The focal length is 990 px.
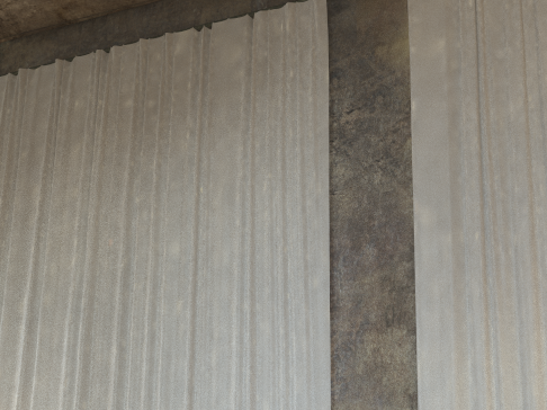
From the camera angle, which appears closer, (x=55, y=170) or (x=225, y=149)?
(x=225, y=149)

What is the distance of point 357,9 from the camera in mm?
11946

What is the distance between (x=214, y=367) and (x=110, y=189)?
278 cm

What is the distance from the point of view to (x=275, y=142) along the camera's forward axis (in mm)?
11401

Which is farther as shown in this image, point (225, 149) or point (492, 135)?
point (225, 149)

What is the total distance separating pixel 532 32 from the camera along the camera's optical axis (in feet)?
34.9

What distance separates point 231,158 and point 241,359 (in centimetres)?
245

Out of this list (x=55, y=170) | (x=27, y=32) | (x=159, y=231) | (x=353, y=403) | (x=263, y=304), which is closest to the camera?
(x=353, y=403)

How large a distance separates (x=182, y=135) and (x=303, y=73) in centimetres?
159

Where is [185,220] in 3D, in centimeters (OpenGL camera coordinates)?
(-99, -19, -1146)

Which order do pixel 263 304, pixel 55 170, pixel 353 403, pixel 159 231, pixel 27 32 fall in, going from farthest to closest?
pixel 27 32 → pixel 55 170 → pixel 159 231 → pixel 263 304 → pixel 353 403

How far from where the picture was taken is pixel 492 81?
10.5m

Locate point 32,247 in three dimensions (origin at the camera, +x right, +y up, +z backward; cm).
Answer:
(-286, -53, -1224)

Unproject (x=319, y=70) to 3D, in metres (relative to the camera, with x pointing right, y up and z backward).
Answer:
(0.53, 1.50, -11.60)

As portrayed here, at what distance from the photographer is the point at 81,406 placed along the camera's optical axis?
10911 millimetres

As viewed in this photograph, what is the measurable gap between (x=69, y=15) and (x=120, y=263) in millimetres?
3834

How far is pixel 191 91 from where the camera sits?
12230 millimetres

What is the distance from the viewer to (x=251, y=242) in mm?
10912

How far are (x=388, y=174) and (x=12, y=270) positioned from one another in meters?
4.69

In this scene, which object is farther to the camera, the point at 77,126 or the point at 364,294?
the point at 77,126

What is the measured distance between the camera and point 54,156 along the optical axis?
1276 centimetres

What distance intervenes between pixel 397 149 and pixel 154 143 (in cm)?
301

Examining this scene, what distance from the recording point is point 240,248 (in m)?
10.9
